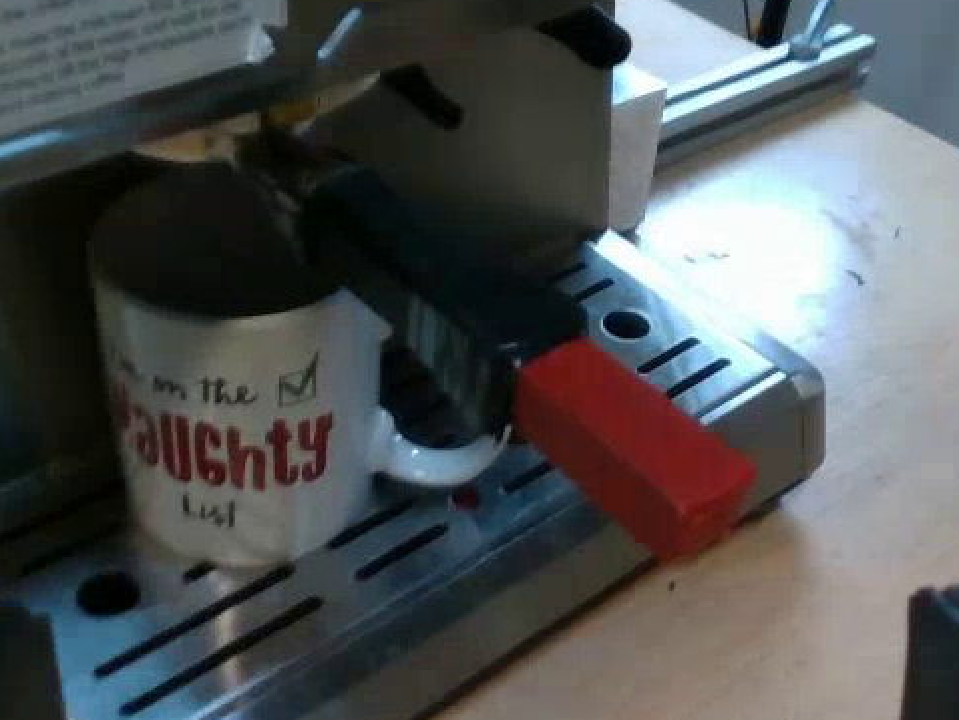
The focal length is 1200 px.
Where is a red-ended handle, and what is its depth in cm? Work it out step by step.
Pixel: (653, 468)
Edge pixels: (524, 368), (730, 528)
Apparent span = √((730 − 524)² + (528 − 368)²) = 261 px
Actual span ≈ 4.9 cm
Distance = focal length × actual span ÷ apparent span = 1200 × 4.9 ÷ 261 = 22.5 cm
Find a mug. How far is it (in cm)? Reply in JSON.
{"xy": [241, 362], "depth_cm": 32.0}
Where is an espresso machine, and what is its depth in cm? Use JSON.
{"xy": [12, 64], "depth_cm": 20.2}
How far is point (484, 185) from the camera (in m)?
0.47
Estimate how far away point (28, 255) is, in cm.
34.9
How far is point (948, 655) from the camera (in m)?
0.11
